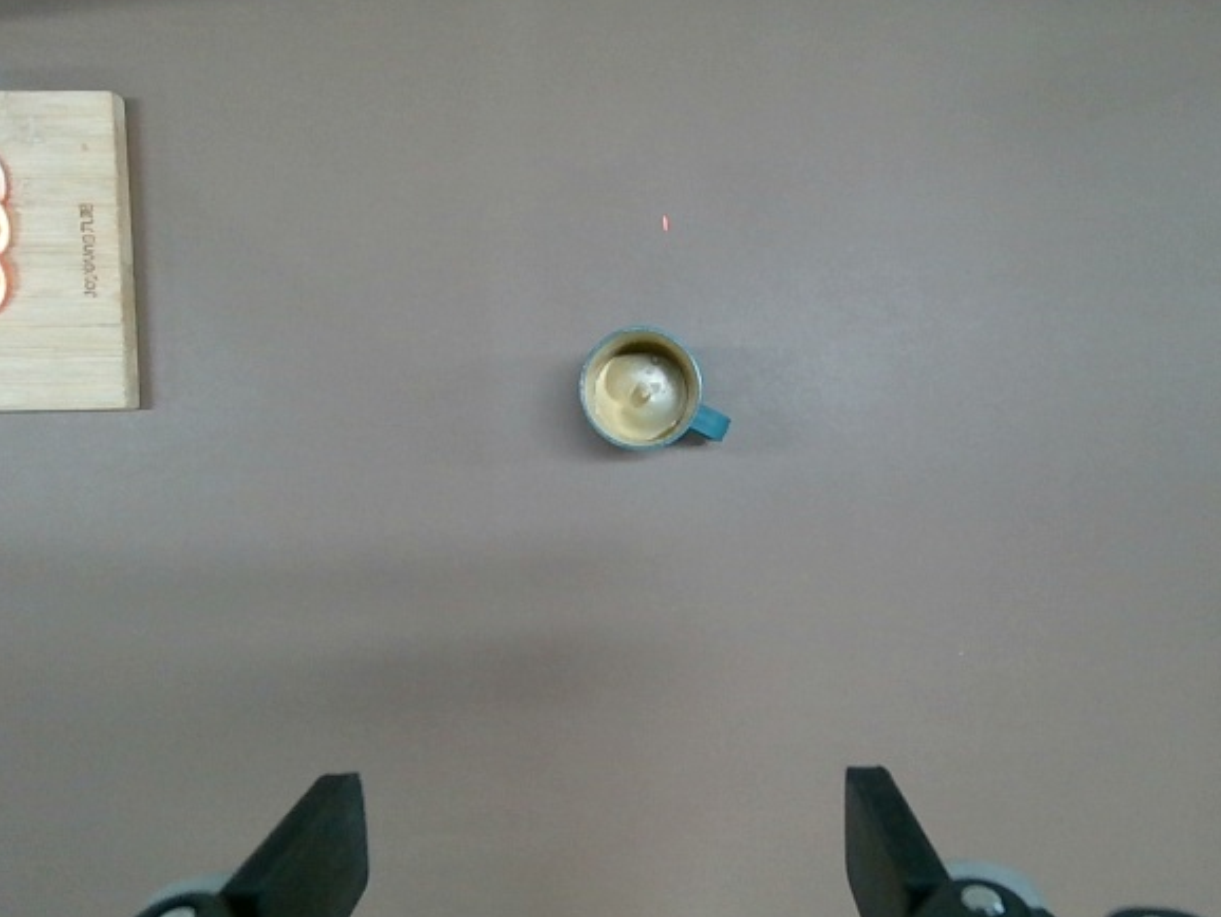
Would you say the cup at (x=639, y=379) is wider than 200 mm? No.
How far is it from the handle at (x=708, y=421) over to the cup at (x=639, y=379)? Approximately 62 mm.
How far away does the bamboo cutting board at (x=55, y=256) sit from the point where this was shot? Approximately 614 mm.
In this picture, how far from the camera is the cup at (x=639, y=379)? Approximately 622 mm.
